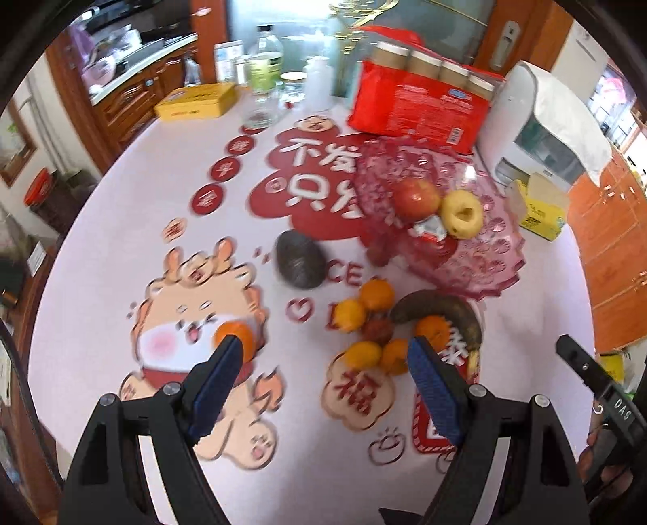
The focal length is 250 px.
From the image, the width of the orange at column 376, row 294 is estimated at 3.8 centimeters.
